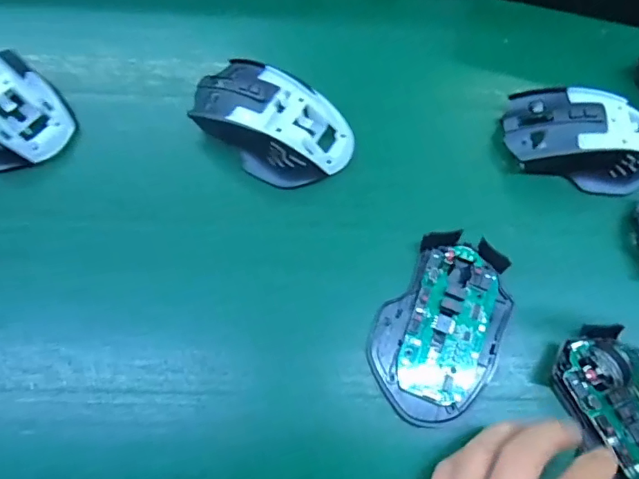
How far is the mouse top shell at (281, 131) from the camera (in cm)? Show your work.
Edge pixels: (219, 72), (330, 176)
Physical size ≈ 10.8 cm
Apparent size = √((330 − 219)² + (176 − 72)²) = 152 px
Focal length ≈ 480 px
Distance = focal length × physical size / apparent size = 480 × 10.8 / 152 = 34.1 cm
